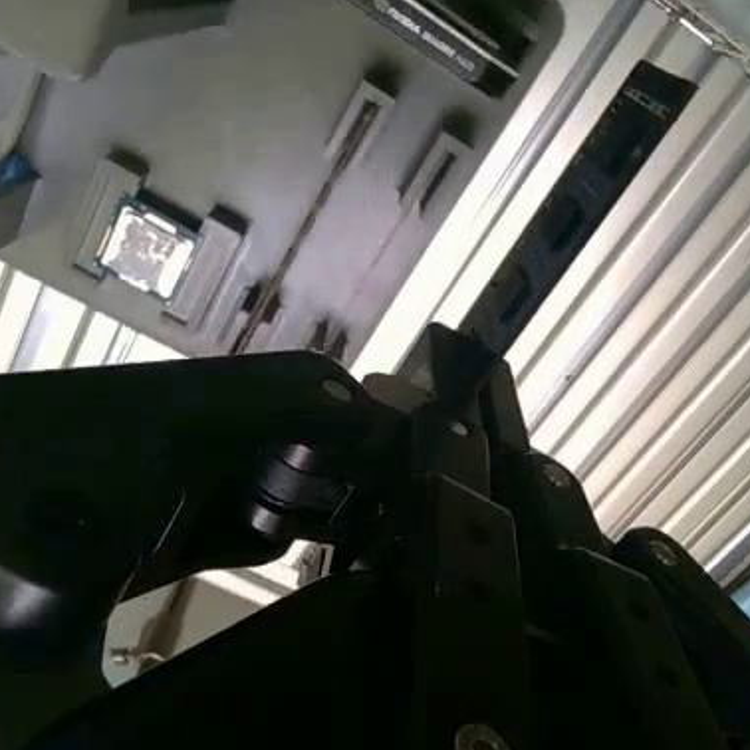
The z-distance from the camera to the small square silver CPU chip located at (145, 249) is 33.7 centimetres.
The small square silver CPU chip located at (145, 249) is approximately 3.6 centimetres in width.
